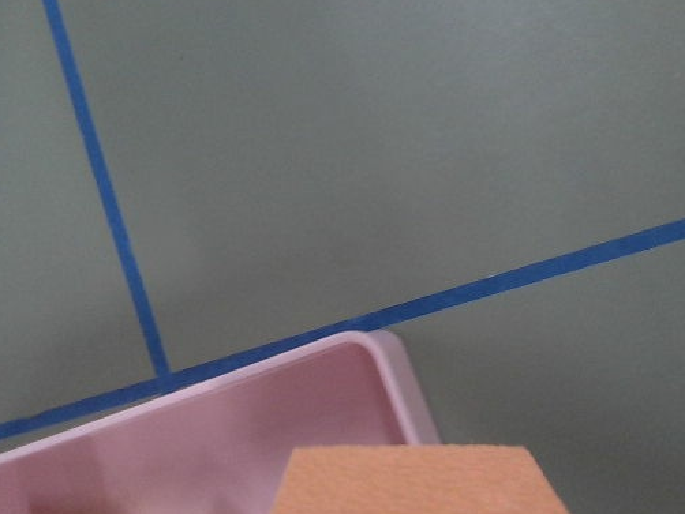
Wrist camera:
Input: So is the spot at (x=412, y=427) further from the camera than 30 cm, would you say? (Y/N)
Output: N.
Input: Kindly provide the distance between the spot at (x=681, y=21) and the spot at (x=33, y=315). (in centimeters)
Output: Around 41.6 cm.
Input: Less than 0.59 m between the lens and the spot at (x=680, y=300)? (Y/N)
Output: Y.
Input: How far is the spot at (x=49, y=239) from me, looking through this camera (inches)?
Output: Around 15.9 in.
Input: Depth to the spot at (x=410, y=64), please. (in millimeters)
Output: Around 352 mm.
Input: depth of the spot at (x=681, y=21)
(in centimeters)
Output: Around 32.0 cm.
